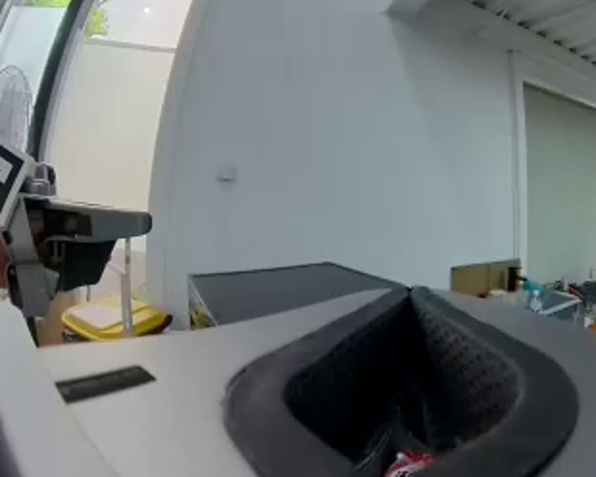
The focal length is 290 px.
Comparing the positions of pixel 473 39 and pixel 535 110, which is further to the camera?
pixel 535 110

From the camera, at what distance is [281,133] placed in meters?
1.523

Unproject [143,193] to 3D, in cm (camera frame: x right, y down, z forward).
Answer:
(-91.8, -21.6, 175.9)

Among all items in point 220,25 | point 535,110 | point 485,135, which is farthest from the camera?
point 535,110

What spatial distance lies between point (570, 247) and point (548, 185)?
2.525ft

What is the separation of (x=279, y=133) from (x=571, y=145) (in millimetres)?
2891

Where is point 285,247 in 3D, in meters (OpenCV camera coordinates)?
(-0.065, 0.046, 1.625)

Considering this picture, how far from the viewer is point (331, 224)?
1.624m

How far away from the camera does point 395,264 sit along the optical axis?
169.8cm

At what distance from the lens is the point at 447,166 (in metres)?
1.631

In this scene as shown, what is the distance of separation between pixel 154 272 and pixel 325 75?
138.3cm

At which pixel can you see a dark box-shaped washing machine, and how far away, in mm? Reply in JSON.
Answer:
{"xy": [273, 285], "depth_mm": 1067}

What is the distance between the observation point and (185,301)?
1.626 meters

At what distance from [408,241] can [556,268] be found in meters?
1.860

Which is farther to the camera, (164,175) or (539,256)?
(539,256)

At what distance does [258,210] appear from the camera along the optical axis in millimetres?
1584

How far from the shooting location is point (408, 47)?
4.832 ft

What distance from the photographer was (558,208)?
2037mm
